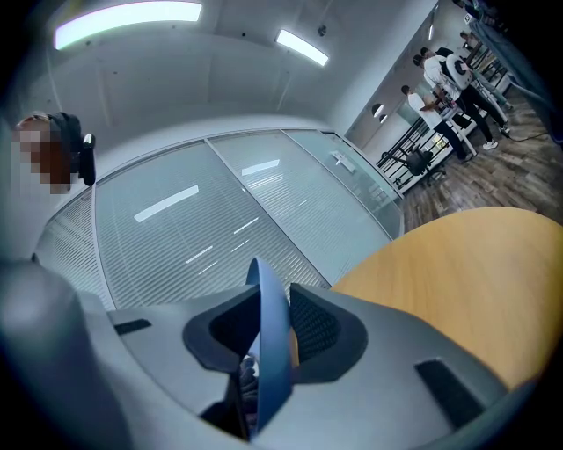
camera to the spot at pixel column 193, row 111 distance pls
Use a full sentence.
The range from the camera to the spot at pixel column 193, row 111 is 54.6 in.

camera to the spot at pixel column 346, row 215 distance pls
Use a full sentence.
The range from the camera to the spot at pixel column 346, row 215 is 49.5 in.

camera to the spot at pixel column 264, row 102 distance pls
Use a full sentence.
The range from the camera to the spot at pixel column 264, row 102 is 93.1 in.

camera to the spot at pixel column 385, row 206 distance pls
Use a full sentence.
The range from the camera to the spot at pixel column 385, row 206 is 69.3 in.

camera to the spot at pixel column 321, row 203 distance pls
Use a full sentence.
The range from the camera to the spot at pixel column 321, row 203 is 47.8 in.

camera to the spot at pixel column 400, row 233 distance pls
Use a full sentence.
The range from the camera to the spot at pixel column 400, row 233 is 62.0 in.

